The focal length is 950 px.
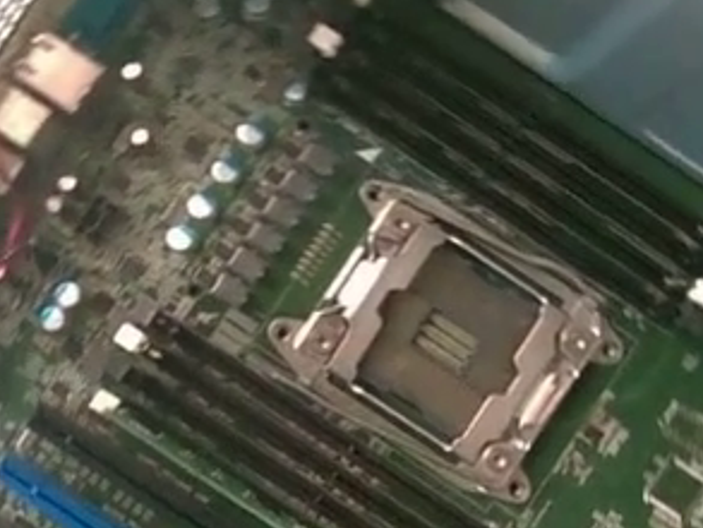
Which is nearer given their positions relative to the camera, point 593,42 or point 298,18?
point 593,42

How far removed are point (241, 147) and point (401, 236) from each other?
0.062m

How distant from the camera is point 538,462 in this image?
0.317 m

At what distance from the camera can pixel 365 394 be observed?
30.8 cm

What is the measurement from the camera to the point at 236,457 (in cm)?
31.0

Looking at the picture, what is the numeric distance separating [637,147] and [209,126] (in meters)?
0.144

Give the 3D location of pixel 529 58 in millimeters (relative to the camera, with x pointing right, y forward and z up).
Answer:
(58, 323, 68)

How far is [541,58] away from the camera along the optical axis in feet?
1.050

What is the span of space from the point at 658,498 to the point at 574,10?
161mm

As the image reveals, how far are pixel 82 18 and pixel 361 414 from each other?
0.160m

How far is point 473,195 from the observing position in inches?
12.62

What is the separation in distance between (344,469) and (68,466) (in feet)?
0.304

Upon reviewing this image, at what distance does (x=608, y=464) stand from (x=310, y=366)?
0.345 ft

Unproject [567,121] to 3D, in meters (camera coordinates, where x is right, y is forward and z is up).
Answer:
(0.072, 0.325, 0.047)

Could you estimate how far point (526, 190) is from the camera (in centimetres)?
32.1

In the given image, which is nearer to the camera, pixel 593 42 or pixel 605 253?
pixel 593 42

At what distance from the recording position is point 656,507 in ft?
1.044

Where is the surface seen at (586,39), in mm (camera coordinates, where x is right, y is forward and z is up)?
(69, 290, 66)

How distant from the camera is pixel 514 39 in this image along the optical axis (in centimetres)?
32.1

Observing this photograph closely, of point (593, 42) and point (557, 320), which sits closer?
point (593, 42)

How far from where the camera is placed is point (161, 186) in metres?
0.318
